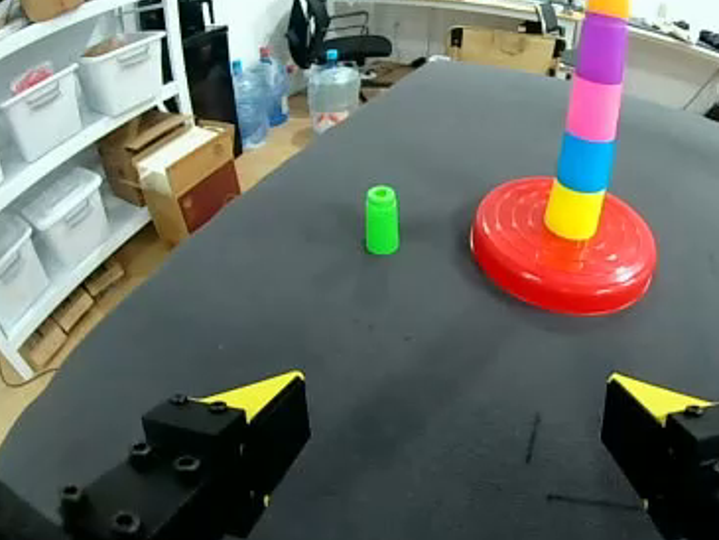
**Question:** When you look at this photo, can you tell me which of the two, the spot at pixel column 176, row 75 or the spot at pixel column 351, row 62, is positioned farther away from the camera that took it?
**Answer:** spot at pixel column 351, row 62

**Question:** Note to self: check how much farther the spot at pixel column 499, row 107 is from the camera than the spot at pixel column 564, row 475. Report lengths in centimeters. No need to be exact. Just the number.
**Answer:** 44

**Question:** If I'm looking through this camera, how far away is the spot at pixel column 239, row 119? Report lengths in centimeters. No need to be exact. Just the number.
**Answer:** 211

